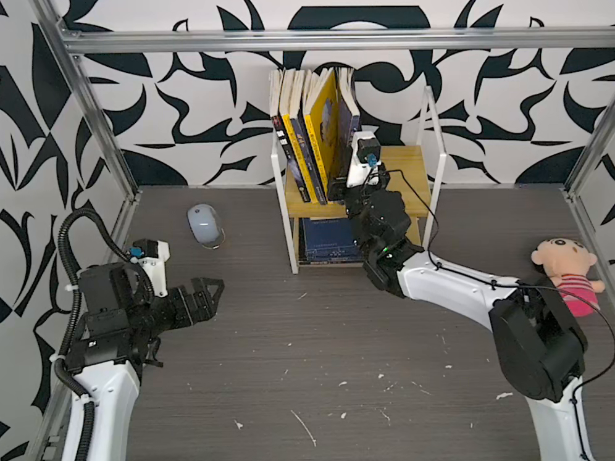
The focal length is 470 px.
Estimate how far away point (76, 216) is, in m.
0.600
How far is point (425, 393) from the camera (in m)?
0.893
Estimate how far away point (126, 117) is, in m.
1.121
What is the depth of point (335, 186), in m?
0.770
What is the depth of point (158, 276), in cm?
72.5
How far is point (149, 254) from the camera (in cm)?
71.6
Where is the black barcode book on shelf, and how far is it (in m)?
(280, 124), 0.783 m
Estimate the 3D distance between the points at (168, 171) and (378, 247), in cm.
76.5
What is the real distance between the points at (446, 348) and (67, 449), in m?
0.698
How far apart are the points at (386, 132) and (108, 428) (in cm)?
90.0
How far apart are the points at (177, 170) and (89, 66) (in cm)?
31.9
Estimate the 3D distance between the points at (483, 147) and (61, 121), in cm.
98.1
